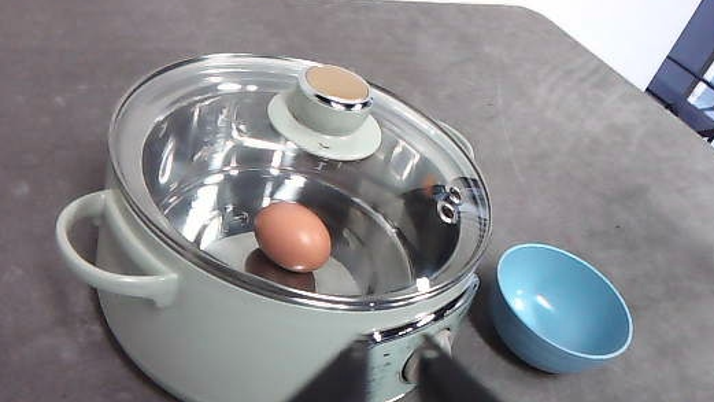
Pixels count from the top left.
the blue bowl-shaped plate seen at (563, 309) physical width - 114 millimeters
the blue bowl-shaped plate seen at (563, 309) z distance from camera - 542 millimeters
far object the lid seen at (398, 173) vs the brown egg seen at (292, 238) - the lid
